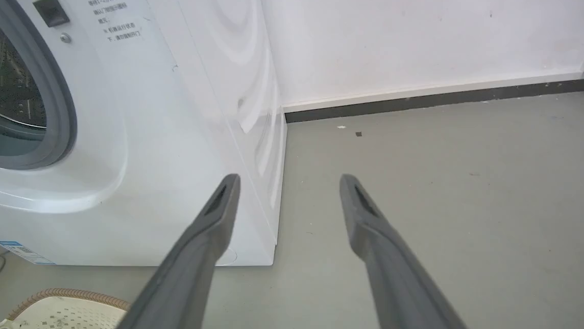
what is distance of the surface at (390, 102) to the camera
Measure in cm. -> ~78.2 centimetres
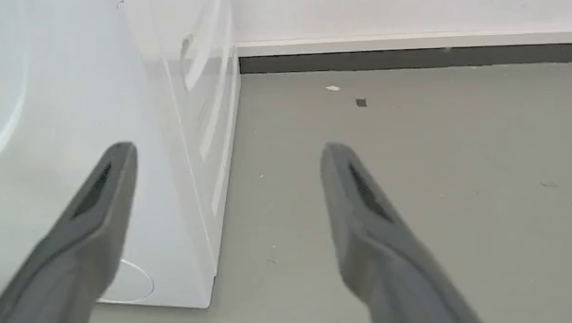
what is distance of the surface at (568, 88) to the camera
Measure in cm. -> ~84.8 centimetres
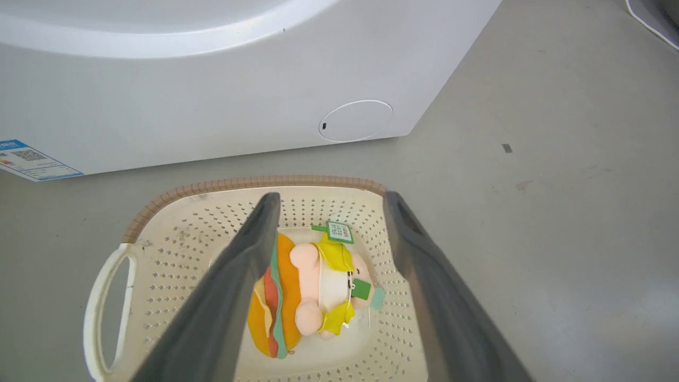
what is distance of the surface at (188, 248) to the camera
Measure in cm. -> ~33.8 centimetres
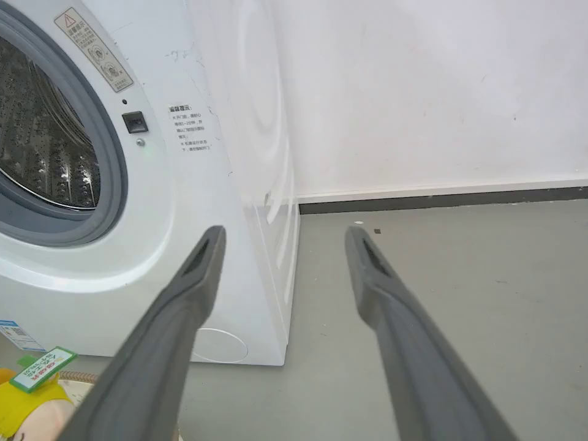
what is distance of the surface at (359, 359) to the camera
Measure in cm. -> ~57.0 centimetres
